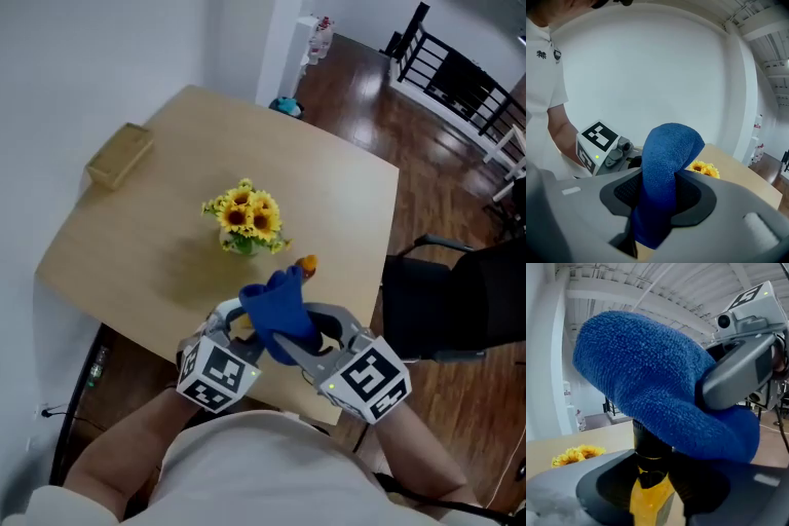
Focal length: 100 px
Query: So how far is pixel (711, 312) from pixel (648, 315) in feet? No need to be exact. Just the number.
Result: 6
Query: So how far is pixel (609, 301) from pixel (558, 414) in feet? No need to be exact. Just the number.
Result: 8
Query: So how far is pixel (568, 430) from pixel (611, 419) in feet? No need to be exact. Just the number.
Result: 8
